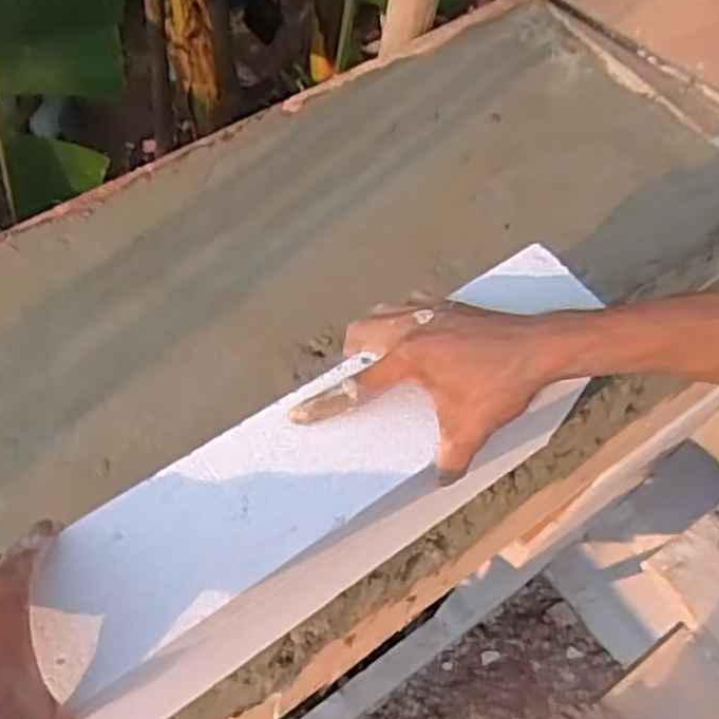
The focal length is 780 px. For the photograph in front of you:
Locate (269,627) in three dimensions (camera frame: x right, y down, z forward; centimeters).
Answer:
(-7.1, 21.5, 59.4)

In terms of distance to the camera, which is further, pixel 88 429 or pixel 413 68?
pixel 413 68

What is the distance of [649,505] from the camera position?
2.403 metres

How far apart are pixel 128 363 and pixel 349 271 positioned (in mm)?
263

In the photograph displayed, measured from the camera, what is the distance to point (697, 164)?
1.110 meters

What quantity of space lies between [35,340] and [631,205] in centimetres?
73.9

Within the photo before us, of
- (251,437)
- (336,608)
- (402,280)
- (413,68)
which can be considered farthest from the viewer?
(413,68)

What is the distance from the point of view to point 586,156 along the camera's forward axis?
3.511 feet

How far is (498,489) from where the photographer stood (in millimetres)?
759

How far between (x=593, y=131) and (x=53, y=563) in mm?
927

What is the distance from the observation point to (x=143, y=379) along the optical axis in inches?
31.53

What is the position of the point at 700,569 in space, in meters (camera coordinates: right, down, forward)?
(0.633, 0.398, 1.403)

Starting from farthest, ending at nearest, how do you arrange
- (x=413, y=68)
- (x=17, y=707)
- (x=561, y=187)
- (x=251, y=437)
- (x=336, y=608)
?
(x=413, y=68)
(x=561, y=187)
(x=336, y=608)
(x=251, y=437)
(x=17, y=707)

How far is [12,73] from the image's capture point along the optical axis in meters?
1.648

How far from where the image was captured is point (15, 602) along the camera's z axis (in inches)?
15.55

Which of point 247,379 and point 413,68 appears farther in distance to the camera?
point 413,68

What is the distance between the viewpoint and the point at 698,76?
128.8 centimetres

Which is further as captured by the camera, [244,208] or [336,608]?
[244,208]

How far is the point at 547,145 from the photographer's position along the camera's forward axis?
108.3 cm

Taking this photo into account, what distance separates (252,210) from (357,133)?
184 millimetres

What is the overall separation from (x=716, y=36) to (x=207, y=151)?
0.905 meters

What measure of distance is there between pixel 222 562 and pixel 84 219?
598 millimetres

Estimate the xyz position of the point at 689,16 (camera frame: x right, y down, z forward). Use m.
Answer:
(0.559, -0.565, 1.401)
